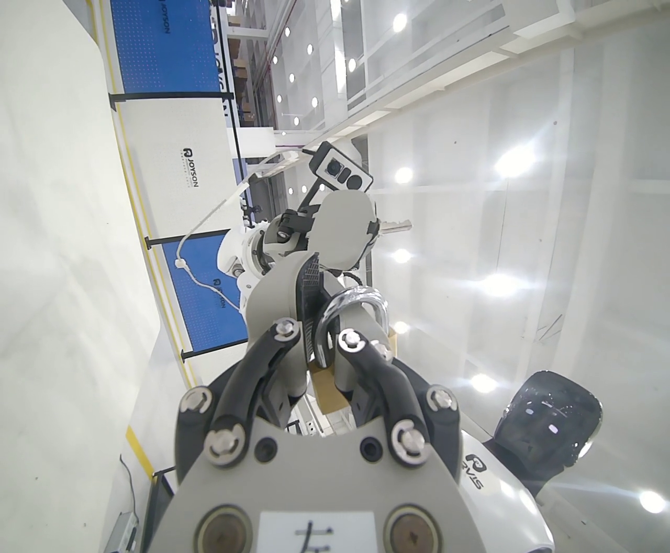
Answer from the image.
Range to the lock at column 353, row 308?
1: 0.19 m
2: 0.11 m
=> 2
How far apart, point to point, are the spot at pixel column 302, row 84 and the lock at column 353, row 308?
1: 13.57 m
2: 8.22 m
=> 2
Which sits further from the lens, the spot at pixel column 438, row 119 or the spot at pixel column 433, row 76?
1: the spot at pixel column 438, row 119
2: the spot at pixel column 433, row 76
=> 1
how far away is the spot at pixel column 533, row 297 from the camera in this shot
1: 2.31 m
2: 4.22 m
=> 2
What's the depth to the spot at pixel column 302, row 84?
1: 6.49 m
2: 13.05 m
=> 1
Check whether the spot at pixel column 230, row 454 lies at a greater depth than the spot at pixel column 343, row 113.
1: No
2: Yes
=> 1
